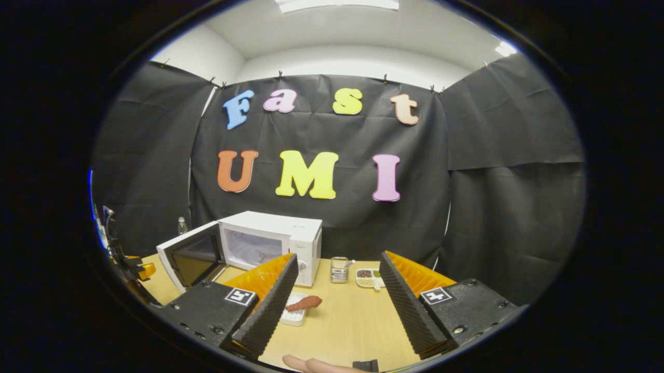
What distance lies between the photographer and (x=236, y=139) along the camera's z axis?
3.139 feet

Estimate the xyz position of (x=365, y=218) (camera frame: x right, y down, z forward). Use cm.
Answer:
(19.5, 19.5, 96.5)

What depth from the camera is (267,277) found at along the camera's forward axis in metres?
0.098

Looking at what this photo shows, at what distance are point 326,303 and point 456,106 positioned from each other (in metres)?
1.473

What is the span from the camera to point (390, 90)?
3.262 ft

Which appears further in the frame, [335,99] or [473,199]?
[335,99]

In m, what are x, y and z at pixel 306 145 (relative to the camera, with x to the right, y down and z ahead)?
(-0.161, -0.308, 0.980)

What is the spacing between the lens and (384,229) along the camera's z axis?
97.4 cm

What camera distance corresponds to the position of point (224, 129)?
950mm

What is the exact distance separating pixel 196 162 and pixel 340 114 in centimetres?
111.5

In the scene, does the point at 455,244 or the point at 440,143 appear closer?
the point at 455,244

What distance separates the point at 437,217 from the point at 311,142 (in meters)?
0.996

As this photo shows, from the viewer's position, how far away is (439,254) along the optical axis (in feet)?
2.994

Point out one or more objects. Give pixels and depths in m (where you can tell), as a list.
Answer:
- food (304, 303): 0.369 m
- microwave (275, 239)
- small metal holder (340, 269): 0.636 m

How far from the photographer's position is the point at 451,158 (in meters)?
0.916

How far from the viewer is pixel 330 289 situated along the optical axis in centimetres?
54.4

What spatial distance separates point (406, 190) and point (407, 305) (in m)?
1.005

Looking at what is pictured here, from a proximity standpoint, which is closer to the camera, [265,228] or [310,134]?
[265,228]
